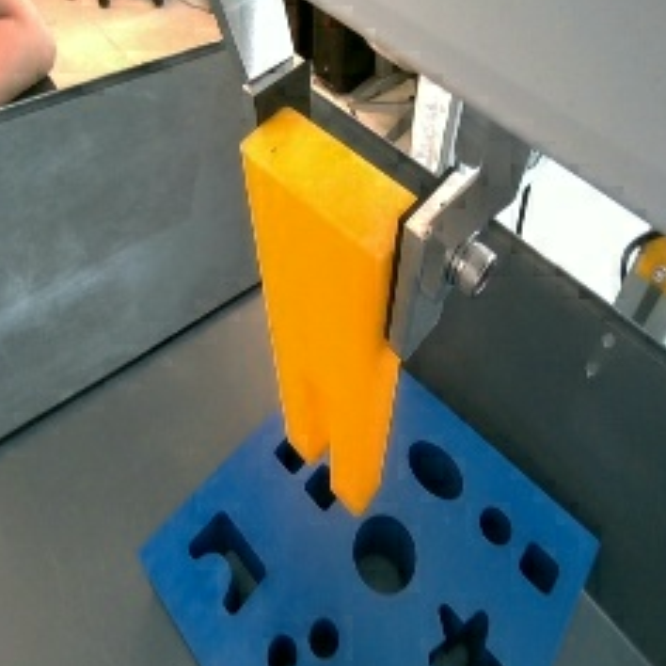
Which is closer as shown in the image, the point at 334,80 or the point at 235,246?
the point at 235,246

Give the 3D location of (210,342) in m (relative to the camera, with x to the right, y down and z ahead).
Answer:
(-0.130, 0.008, 0.462)

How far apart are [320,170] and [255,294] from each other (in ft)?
1.271

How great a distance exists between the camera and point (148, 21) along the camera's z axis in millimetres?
2837

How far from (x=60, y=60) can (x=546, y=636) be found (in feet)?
10.086

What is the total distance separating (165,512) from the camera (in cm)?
36.1

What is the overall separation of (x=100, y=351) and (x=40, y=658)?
0.205 metres

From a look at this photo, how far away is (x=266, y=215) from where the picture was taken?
0.138m

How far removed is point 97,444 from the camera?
0.391m

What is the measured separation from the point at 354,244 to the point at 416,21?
47mm

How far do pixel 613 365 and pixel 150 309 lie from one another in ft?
1.349

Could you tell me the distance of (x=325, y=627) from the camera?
10.94 inches

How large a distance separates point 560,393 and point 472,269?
265mm

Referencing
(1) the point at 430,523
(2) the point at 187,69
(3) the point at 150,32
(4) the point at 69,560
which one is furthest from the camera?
(3) the point at 150,32

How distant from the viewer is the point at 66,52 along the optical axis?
2.533m

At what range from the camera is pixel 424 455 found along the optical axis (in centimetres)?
35.8

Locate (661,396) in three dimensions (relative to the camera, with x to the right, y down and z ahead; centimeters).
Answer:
(21.1, 3.1, 28.4)

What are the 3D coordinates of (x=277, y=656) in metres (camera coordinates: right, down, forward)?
(-0.035, 0.154, 0.275)

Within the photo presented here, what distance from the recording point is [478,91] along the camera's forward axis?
74 mm

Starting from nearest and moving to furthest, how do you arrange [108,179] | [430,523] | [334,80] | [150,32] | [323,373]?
[323,373], [430,523], [108,179], [334,80], [150,32]

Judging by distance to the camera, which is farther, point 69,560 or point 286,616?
point 69,560

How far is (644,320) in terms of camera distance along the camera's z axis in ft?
1.079

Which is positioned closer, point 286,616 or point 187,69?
point 286,616
